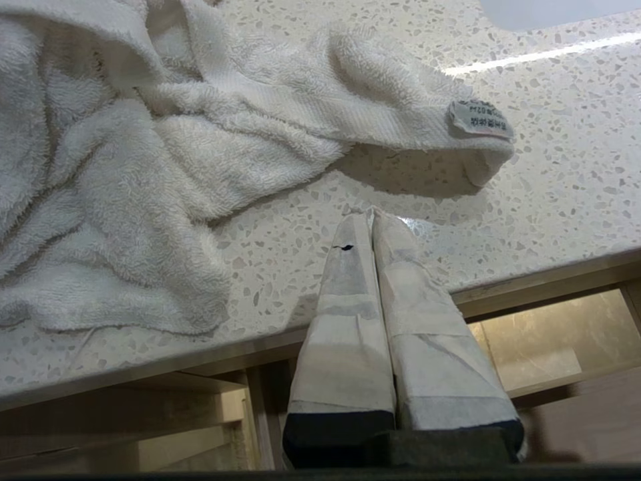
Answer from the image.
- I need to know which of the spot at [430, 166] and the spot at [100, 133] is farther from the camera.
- the spot at [430, 166]
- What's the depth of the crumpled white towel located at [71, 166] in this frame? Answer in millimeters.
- about 168 millimetres
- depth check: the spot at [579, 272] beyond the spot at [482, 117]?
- yes
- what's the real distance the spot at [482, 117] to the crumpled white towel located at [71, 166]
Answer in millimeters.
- about 156 millimetres
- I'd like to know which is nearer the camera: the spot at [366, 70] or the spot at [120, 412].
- the spot at [366, 70]
